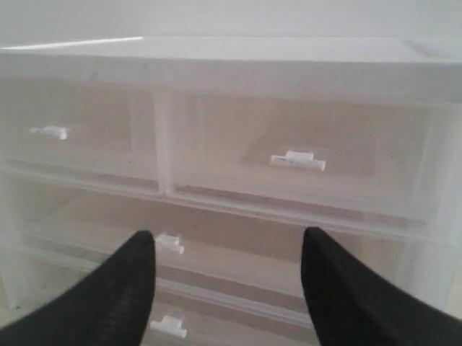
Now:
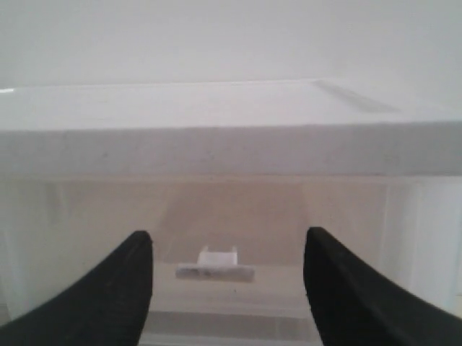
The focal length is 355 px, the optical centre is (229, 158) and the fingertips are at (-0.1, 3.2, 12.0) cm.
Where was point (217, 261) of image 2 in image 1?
[299, 156]
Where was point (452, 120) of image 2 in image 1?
out of view
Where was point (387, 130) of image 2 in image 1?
[435, 67]
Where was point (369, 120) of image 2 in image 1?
[422, 60]
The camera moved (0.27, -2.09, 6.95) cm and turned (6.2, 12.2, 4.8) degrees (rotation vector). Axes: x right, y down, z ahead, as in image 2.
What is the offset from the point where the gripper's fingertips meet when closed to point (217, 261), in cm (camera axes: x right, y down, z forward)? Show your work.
Match in image 1: (299, 156)
Lens distortion: small
Corrected for the turn = (299, 156) rotated by (-6.2, -12.2, -4.8) degrees = (224, 192)
Shift in y = 192 − 261 = -69 px
Pixels from centre = 192 − 158 = 34 px
Depth = (focal length × move down − pixels from centre × move ahead) / shift = (355 × (-2.09) − 34 × 6.95) / (-69) = (-741.95 − 236.3) / (-69) = -978.25 / (-69) = 14.2 cm
Right of the camera = (x − centre x) × depth / focal length = (217 − 229) × 14.2 / 355 = -0.5 cm
Down from the camera = (y − centre y) × depth / focal length = (261 − 158) × 14.2 / 355 = 4.1 cm
From the fingertips = (right, down, depth) − fingertips = (-0.5, 4.1, 14.2) − (-0.1, 3.2, 12.0) = (-0.4, 0.9, 2.2) cm
If I closed now, would that point be between the fingertips? no
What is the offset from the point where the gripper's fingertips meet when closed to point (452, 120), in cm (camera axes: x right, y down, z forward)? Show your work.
Match in image 1: out of view, so can't triangulate
Estimated depth ≈ 11.7 cm
Right of the camera = (x − centre x) × depth / focal length = (452 − 229) × 11.7 / 355 = 7.3 cm
Down from the camera = (y − centre y) × depth / focal length = (120 − 158) × 11.7 / 355 = -1.3 cm
From the fingertips = (right, down, depth) − fingertips = (7.3, -1.3, 11.7) − (-0.1, 3.2, 12.0) = (7.4, -4.5, -0.3) cm
If I closed now, would that point be between the fingertips? no
